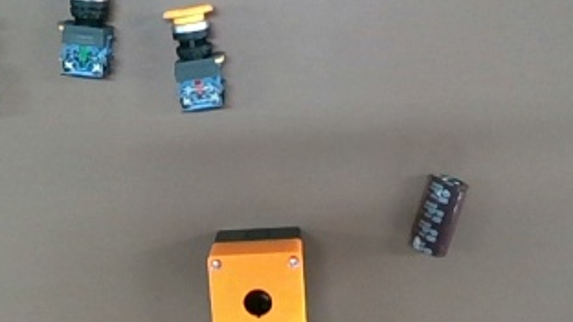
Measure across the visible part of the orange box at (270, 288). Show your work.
Actual size ≈ 7.1 cm
Opposite edges: (210, 292), (304, 287)
Size in the image = √((304 − 210)² + (292 − 287)²) = 94 px
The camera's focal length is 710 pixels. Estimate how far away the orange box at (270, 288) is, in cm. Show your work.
Distance = focal length × actual size / size in the image = 710 × 7.1 / 94 = 53.6 cm
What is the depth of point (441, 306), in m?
0.604
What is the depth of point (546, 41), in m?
0.563
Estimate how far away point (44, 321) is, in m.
0.613
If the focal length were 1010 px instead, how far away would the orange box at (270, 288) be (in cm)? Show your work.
Distance = focal length × actual size / size in the image = 1010 × 7.1 / 94 = 76.3 cm
